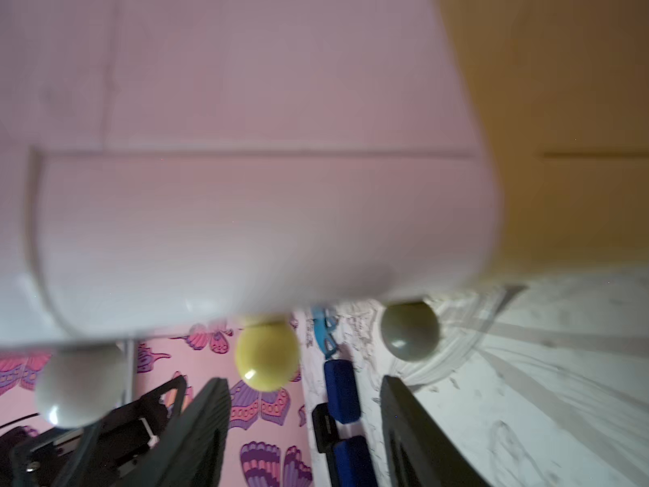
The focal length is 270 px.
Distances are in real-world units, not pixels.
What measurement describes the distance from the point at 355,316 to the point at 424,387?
0.369ft

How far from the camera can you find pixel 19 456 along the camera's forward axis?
186 mm

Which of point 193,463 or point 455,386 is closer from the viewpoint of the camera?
point 193,463

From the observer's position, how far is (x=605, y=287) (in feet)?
0.320

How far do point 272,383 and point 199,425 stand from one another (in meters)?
0.054

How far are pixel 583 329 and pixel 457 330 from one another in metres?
0.061

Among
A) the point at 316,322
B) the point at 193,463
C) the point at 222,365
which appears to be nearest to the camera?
the point at 193,463

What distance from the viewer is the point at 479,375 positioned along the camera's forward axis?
14.8cm

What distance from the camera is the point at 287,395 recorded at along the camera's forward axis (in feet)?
2.240

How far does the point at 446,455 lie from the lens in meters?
0.064

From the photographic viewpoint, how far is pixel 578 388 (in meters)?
0.107

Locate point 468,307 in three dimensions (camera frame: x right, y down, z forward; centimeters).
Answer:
(7.5, 3.1, 15.2)

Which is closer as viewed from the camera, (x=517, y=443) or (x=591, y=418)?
(x=591, y=418)

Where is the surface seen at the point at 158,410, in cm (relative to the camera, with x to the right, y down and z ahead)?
(-19.2, 17.9, 30.3)

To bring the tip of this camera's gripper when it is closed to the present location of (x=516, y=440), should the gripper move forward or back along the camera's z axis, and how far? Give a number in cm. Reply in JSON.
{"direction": "forward", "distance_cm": 3.5}

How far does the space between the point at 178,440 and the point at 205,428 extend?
10 millimetres

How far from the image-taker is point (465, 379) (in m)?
0.158

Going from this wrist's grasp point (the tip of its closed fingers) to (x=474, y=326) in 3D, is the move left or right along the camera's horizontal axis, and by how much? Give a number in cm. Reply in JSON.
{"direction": "right", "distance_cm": 8.4}

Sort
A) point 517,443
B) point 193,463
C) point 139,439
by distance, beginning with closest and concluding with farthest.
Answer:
point 193,463
point 517,443
point 139,439

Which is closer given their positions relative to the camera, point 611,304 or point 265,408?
point 611,304

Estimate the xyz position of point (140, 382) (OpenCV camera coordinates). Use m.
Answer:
(-0.424, 0.298, 0.601)

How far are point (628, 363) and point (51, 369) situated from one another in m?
0.199

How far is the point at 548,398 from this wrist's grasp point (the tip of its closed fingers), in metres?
0.098

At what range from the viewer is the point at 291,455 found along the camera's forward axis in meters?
0.652

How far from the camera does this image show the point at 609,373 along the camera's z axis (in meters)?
0.099

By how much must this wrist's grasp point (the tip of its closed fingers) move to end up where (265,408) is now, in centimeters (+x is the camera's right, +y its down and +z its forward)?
(-14.0, 32.3, 56.5)

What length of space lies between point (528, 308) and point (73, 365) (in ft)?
0.600
